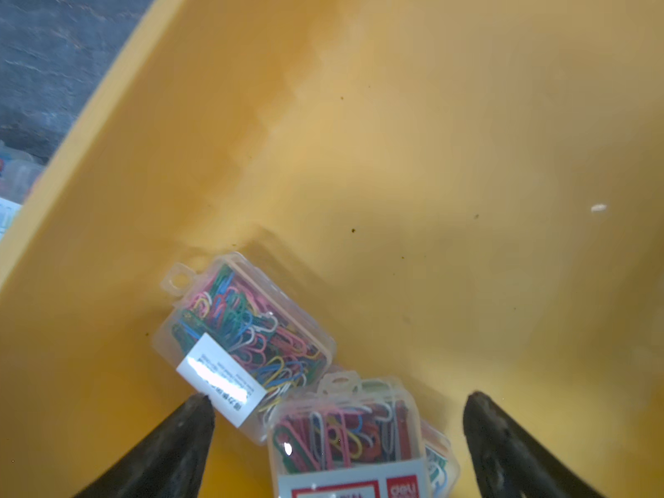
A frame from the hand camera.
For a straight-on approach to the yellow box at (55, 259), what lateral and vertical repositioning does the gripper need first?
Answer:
left by 8.8 cm / up by 4.7 cm
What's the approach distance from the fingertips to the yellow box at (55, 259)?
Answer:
approx. 1.2 cm
